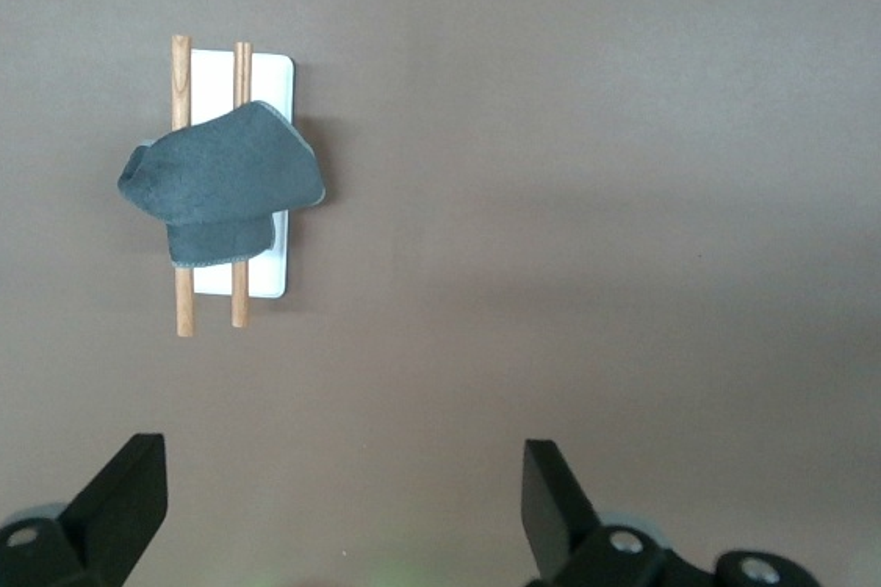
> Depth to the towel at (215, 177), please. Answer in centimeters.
46.9
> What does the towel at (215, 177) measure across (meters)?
0.137
